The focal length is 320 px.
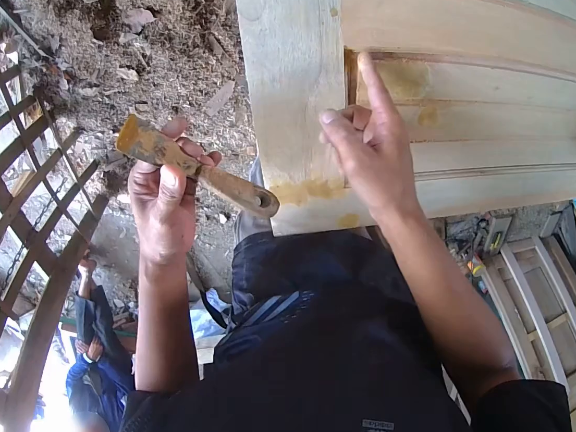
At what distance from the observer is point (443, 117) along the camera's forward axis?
36.0cm

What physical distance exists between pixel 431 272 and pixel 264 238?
0.825 feet

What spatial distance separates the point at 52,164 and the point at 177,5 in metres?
0.648

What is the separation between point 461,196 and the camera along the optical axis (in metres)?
0.441

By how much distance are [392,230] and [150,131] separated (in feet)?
0.784

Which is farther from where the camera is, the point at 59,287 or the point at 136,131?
the point at 59,287

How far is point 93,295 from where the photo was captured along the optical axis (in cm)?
159.0

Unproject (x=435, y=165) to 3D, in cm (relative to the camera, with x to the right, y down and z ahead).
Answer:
(20.3, -7.0, 40.8)

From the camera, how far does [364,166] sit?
0.270 meters

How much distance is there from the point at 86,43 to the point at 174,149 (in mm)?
735

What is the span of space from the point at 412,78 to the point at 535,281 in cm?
220.1

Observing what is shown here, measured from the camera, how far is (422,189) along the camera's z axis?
43.1 cm

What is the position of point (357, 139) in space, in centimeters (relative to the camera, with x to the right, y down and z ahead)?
(6.1, -6.8, 27.4)

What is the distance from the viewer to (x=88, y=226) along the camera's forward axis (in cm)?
107.3

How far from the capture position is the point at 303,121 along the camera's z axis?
0.355 meters

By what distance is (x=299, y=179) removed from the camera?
40.9 centimetres

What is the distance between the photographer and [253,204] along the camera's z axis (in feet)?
0.982

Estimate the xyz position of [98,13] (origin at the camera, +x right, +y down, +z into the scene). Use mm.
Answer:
(-493, -516, 590)

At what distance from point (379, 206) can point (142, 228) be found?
0.746 feet
